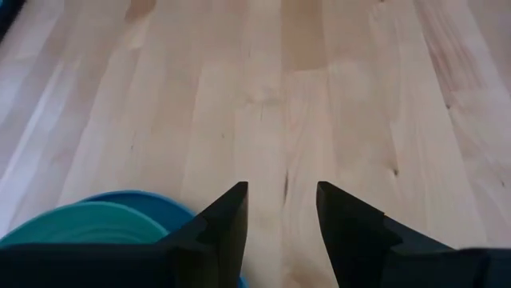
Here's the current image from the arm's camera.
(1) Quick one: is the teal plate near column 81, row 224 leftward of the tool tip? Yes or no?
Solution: Yes.
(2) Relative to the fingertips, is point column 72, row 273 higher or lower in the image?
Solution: Lower.
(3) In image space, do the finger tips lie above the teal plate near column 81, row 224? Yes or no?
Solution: Yes.
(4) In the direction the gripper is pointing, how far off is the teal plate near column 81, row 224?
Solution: ~7.9 centimetres.
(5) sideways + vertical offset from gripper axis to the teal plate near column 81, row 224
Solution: 15.5 centimetres to the left; 7.6 centimetres down.
